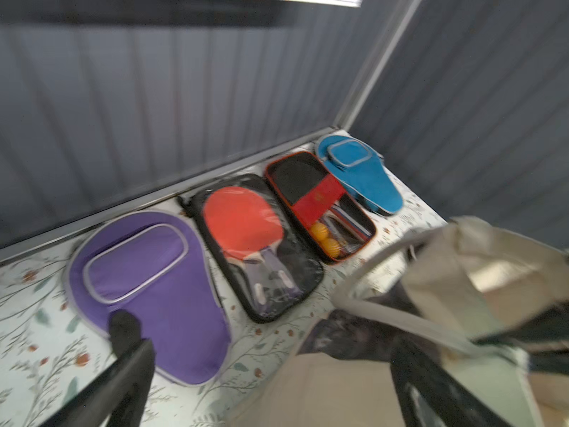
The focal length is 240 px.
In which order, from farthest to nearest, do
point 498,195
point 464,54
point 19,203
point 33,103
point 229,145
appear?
1. point 498,195
2. point 464,54
3. point 229,145
4. point 19,203
5. point 33,103

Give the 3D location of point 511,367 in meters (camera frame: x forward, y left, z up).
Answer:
(0.152, -0.136, -0.086)

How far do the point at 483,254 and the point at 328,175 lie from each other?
1.259 ft

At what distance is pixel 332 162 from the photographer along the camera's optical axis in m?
0.65

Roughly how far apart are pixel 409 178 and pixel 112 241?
804mm

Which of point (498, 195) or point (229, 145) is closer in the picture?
point (229, 145)

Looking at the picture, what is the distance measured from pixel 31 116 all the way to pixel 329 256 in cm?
48.6

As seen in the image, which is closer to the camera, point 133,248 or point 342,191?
point 133,248

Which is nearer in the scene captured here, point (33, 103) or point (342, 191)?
point (33, 103)

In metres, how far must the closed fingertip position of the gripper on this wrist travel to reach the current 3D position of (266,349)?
0.33

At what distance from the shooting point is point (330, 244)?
1.623 feet

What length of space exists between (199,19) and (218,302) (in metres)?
0.39

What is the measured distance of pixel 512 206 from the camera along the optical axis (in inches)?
24.80

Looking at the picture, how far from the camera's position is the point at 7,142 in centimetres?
27.3

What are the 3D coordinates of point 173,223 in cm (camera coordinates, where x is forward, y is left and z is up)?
(43.0, 20.6, -1.8)

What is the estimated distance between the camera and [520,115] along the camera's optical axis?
56.0 centimetres

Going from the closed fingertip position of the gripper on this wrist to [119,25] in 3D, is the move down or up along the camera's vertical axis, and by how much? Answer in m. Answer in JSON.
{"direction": "up", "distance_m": 0.258}

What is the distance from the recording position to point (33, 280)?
0.33 metres

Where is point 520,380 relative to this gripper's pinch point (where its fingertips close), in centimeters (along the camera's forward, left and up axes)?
(5.0, -14.0, -3.9)

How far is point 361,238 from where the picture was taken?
20.98 inches

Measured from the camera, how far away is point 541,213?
0.60 meters

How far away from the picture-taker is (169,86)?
0.36 m

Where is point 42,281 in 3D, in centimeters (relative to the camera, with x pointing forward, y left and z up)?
(33.5, 36.1, -9.4)

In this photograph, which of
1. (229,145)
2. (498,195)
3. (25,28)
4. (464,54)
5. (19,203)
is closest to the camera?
(25,28)

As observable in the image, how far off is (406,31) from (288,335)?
2.473ft

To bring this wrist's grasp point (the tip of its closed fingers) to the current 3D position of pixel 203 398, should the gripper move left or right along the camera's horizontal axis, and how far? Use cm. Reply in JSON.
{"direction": "left", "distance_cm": 10.7}

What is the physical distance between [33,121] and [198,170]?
0.28 metres
